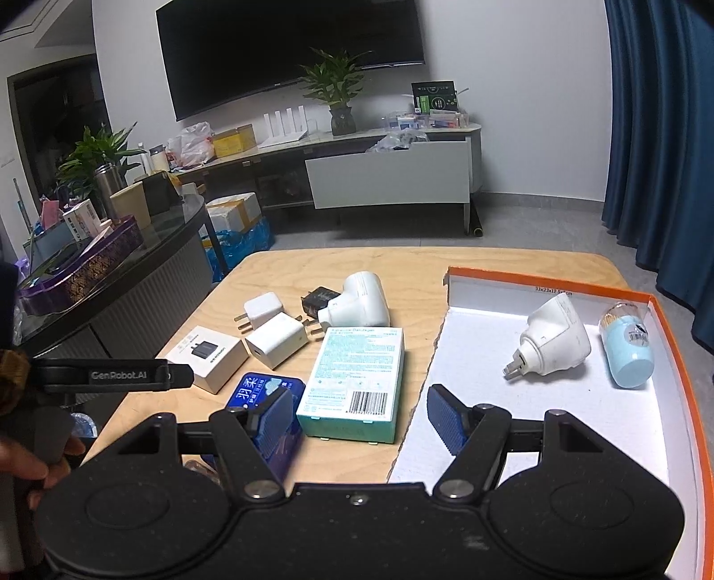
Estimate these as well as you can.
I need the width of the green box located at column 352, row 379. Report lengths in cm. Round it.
around 7 cm
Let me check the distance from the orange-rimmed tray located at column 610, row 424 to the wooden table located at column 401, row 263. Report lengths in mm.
around 319 mm
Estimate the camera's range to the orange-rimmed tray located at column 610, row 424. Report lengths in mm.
around 198 mm
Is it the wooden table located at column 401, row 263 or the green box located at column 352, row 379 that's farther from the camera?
the wooden table
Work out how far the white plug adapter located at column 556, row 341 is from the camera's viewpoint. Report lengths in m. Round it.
around 0.23 m
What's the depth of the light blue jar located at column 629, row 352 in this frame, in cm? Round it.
around 20 cm
